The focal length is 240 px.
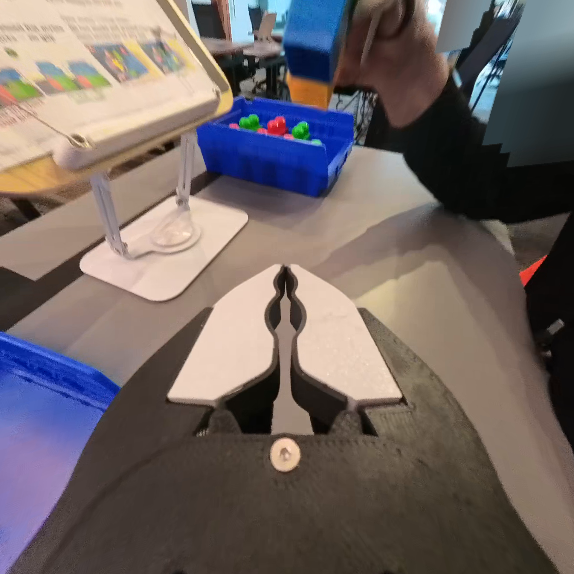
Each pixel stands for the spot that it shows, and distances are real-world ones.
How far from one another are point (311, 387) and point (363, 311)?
1.52 inches

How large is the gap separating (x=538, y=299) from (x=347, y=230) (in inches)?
10.52

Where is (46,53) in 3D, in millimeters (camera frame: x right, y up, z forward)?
(-198, 193, 199)

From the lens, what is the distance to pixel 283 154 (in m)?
0.438

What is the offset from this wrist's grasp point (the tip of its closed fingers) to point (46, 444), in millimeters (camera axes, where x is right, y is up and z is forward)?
(-204, -144, 62)

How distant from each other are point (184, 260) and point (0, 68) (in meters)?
0.222

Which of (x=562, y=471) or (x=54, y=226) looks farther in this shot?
(x=54, y=226)

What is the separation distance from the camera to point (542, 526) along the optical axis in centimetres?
18.4

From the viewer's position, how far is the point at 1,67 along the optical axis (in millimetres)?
177

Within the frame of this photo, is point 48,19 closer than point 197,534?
No

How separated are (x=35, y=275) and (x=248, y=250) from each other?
289 millimetres

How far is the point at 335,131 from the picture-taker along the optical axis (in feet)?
1.829

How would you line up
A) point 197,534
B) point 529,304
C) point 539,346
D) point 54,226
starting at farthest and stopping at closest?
point 54,226 > point 529,304 > point 539,346 > point 197,534

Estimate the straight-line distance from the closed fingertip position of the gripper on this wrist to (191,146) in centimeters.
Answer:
30.4

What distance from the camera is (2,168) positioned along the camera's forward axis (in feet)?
0.551

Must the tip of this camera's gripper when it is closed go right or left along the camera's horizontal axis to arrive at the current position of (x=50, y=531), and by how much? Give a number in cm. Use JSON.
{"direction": "left", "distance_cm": 4.2}

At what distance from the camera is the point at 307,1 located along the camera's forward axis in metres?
0.136

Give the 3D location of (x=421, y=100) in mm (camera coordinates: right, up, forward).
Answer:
(166, 230, 298)

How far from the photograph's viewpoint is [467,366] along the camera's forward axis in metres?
0.265

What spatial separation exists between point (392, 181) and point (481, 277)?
298 millimetres

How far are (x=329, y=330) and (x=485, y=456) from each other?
0.157 ft

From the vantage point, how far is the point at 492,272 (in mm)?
363

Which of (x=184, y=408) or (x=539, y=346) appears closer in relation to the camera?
(x=184, y=408)

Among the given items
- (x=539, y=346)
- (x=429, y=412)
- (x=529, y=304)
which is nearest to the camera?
(x=429, y=412)

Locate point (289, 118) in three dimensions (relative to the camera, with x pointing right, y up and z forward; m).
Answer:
(0.007, 0.404, 0.578)

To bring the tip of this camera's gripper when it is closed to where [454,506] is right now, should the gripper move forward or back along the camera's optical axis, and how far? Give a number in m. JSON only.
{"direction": "back", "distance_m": 0.100}

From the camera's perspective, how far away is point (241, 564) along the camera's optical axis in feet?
0.121
